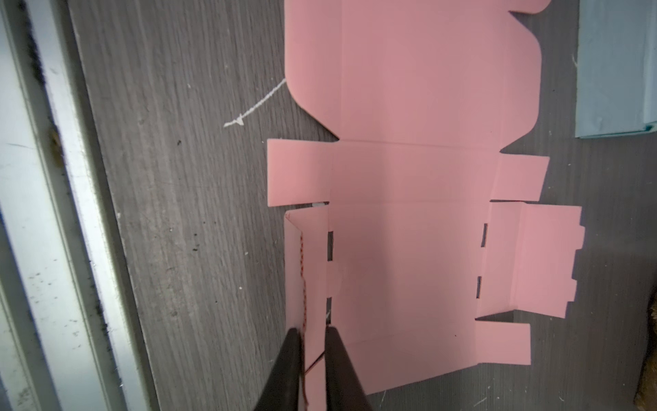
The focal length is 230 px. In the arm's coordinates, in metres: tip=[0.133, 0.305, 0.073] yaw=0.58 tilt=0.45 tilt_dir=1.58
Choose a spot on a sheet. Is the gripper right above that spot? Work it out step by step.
Sheet: at (409, 249)
Going straight down, the gripper lands at: (287, 279)
Gap right in the picture ≈ 0.098 m
Gap up in the picture ≈ 0.011 m
Picture right, in the arm's axes = (cos(yaw), sin(yaw)) = (cos(0.58), sin(0.58)) = (0.836, 0.548)
Picture up, in the arm's axes = (-sin(yaw), cos(yaw)) = (-0.548, 0.836)
Move = gap right × picture right + gap up × picture up = 0.098 × (0.836, 0.548) + 0.011 × (-0.548, 0.836) = (0.076, 0.063) m
Goal = tip + move = (0.133, 0.305) + (0.076, 0.063) = (0.209, 0.368) m
Distance to move = √(0.076² + 0.063²) = 0.099 m
Lined up (within 0.02 m)? 0.099 ≥ 0.02, so no
